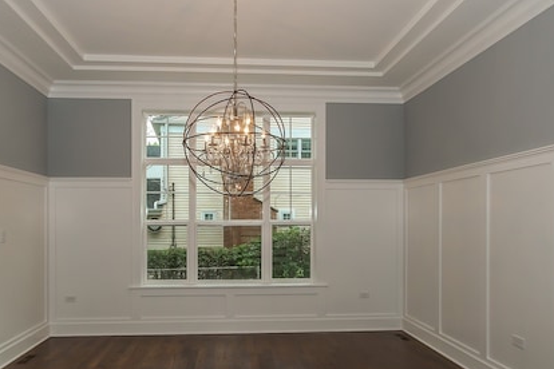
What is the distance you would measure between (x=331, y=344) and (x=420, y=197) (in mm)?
1957

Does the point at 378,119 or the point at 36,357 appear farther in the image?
the point at 378,119

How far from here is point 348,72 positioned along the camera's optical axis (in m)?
4.98

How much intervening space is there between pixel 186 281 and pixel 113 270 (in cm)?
89

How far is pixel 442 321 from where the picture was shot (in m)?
4.47

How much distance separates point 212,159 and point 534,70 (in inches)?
95.8

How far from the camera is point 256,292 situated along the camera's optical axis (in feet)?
17.1

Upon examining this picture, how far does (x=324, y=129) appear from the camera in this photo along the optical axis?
5.52 metres

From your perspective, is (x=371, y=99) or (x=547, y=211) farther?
(x=371, y=99)

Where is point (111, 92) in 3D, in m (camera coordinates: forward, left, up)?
(5.16, 1.98, 1.08)

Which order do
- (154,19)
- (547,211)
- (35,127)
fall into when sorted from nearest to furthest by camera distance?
(547,211)
(154,19)
(35,127)

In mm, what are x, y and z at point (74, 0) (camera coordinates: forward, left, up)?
(3481, 1616, 1452)

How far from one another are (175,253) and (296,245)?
4.99 feet

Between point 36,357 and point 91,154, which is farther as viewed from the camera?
point 91,154

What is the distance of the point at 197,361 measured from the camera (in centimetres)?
401

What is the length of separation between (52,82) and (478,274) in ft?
16.1

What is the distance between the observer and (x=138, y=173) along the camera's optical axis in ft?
16.9

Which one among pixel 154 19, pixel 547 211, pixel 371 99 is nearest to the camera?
pixel 547 211

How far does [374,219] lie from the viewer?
5.49 metres

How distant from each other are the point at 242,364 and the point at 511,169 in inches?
112

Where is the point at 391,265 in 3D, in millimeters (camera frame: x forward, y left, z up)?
(5445, -1414, -1021)

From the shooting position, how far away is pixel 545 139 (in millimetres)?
3223

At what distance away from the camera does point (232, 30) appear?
159 inches
